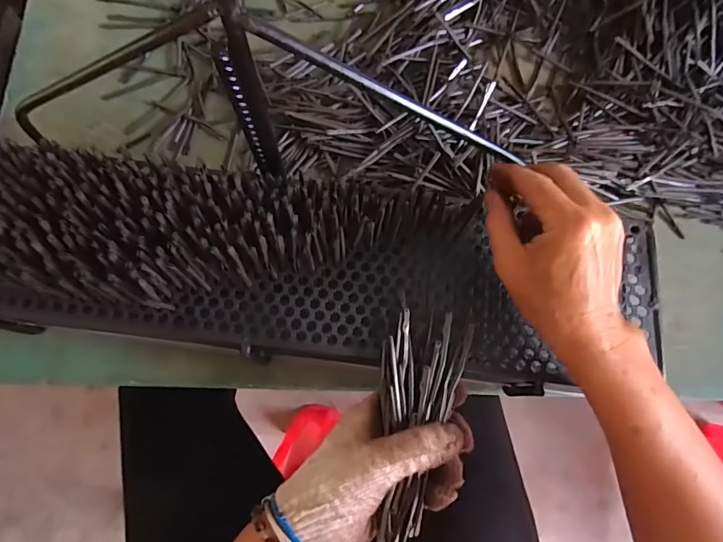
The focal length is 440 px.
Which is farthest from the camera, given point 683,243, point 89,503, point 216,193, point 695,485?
point 89,503

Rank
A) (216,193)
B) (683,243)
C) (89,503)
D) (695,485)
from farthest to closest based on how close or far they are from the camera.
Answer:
(89,503)
(683,243)
(216,193)
(695,485)

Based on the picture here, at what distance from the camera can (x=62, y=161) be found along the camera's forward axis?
0.328 m

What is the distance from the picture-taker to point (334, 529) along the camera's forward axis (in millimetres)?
258

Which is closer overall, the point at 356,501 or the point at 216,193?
the point at 356,501

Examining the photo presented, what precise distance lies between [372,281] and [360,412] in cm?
9.9

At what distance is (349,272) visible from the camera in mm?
342

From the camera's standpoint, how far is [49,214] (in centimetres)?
31.4

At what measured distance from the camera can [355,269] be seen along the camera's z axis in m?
0.343

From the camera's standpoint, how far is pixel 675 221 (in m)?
0.445

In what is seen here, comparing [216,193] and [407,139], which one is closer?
[216,193]

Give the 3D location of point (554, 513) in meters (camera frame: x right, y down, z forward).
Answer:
(0.408, 0.515, 0.924)

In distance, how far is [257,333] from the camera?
0.325 metres

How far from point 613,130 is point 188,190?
1.389 ft

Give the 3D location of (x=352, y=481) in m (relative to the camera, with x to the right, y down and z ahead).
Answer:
(-0.005, 0.126, 0.259)

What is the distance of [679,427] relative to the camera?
26.2 cm

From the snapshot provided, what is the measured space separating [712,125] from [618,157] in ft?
0.362

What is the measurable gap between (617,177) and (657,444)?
0.289 m

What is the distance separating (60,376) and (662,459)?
46.6 centimetres

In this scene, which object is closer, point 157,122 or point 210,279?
point 210,279

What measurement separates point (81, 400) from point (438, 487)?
99.8 cm

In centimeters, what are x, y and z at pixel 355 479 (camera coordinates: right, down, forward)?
(-0.4, 12.5, 25.9)

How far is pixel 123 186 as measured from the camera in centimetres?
32.2
